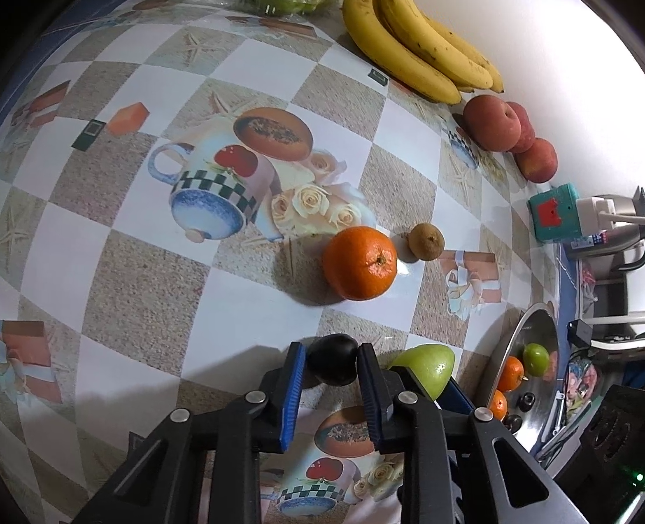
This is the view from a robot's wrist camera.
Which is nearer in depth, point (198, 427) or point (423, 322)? point (198, 427)
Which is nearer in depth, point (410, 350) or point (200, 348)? point (200, 348)
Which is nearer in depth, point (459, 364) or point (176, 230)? point (176, 230)
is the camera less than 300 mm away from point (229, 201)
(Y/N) Y
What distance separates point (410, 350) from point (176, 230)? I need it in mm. about 149 mm
